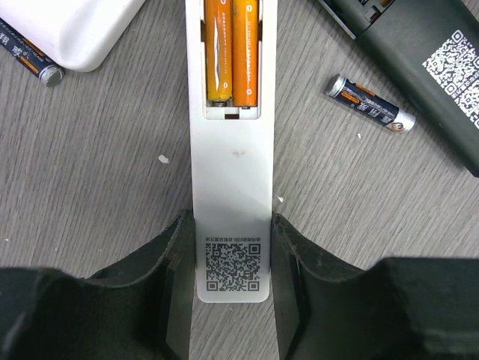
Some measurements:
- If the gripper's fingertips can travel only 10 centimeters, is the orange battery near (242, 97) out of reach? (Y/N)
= N
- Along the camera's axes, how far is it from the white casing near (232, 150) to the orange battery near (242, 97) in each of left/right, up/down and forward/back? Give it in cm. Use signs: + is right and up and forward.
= [+0.4, +2.0, -0.5]
